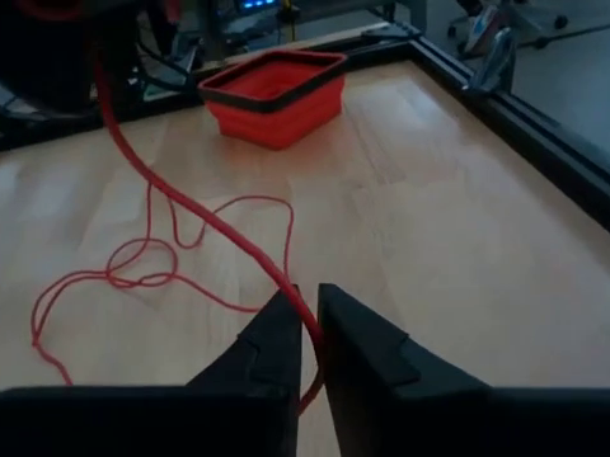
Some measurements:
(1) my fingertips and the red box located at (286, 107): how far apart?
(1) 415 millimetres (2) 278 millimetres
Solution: (2)
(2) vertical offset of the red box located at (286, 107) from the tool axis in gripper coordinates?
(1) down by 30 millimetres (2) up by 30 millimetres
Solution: (2)
